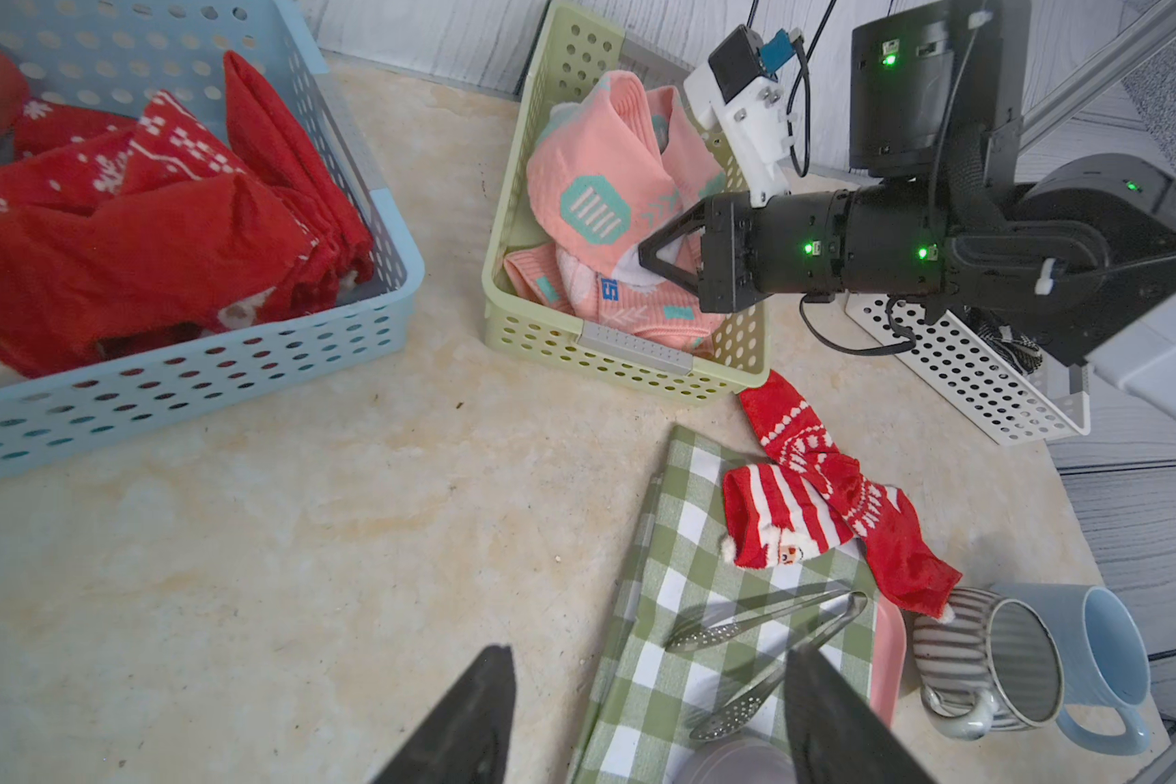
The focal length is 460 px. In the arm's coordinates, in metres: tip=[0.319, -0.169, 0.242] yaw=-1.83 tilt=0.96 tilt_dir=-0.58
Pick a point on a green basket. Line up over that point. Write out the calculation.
Green basket: pixel (534, 336)
Where the gripper would land: (486, 632)
Gap right in the image ≈ 0.002 m
Gap up in the image ≈ 0.168 m
Image right, in the arm's axes = (cos(yaw), sin(yaw)) = (cos(-1.83), sin(-1.83)) = (-0.256, -0.967)
Image up, in the arm's axes = (-sin(yaw), cos(yaw)) = (0.967, -0.256)
Move = gap right × image right + gap up × image up = 0.002 × (-0.256, -0.967) + 0.168 × (0.967, -0.256) = (0.162, -0.045) m
New position = tip + move = (0.319, -0.169) + (0.162, -0.045) = (0.481, -0.214) m
Length of the move = √(0.162² + (-0.045)²) = 0.168 m
Lined up before the move (within 0.02 m)? 0.168 ≥ 0.02, so no
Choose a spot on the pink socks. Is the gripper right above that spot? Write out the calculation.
Pink socks: pixel (603, 143)
Where the gripper would land: (486, 632)
Gap right in the image ≈ 0.021 m
Gap up in the image ≈ 0.271 m
Image right, in the arm's axes = (cos(yaw), sin(yaw)) = (cos(-1.83), sin(-1.83)) = (-0.256, -0.967)
Image up, in the arm's axes = (-sin(yaw), cos(yaw)) = (0.967, -0.256)
Move = gap right × image right + gap up × image up = 0.021 × (-0.256, -0.967) + 0.271 × (0.967, -0.256) = (0.257, -0.090) m
New position = tip + move = (0.319, -0.169) + (0.257, -0.090) = (0.576, -0.259) m
Length of the move = √(0.257² + (-0.090)²) = 0.272 m
Lined up (within 0.02 m)? 0.272 ≥ 0.02, so no
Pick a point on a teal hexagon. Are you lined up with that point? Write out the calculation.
Teal hexagon: pixel (593, 208)
Where the gripper would land: (486, 632)
Gap right in the image ≈ 0.026 m
Gap up in the image ≈ 0.248 m
Image right, in the arm's axes = (cos(yaw), sin(yaw)) = (cos(-1.83), sin(-1.83)) = (-0.256, -0.967)
Image up, in the arm's axes = (-sin(yaw), cos(yaw)) = (0.967, -0.256)
Move = gap right × image right + gap up × image up = 0.026 × (-0.256, -0.967) + 0.248 × (0.967, -0.256) = (0.233, -0.089) m
New position = tip + move = (0.319, -0.169) + (0.233, -0.089) = (0.552, -0.258) m
Length of the move = √(0.233² + (-0.089)²) = 0.249 m
Lined up (within 0.02 m)? 0.249 ≥ 0.02, so no
